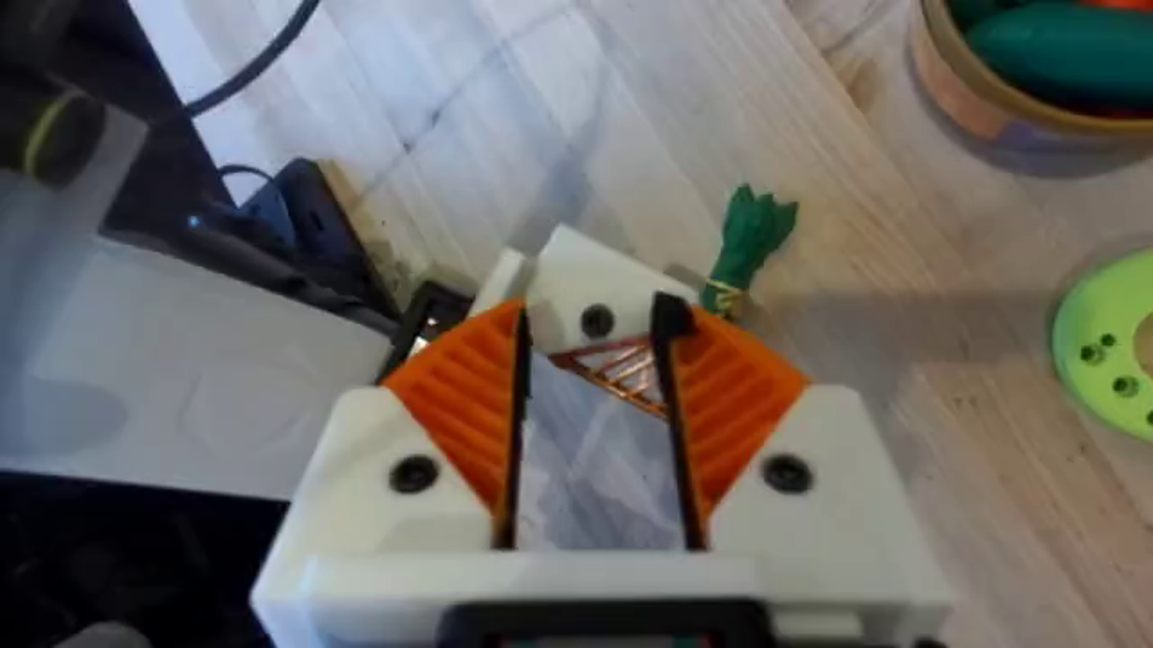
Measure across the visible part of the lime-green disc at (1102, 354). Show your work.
Real size ~ 6.9 cm
Edge pixels: (1102, 269), (1102, 420)
Apparent size = 420 - 269 = 151 px
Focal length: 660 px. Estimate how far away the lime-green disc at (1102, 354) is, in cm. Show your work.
Distance = focal length * real size / apparent size = 660 * 6.9 / 151 = 30.2 cm
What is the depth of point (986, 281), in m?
0.33
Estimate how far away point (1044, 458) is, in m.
0.32
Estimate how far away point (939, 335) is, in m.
0.34
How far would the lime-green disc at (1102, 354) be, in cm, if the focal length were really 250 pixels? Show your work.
Distance = focal length * real size / apparent size = 250 * 6.9 / 151 = 11.4 cm
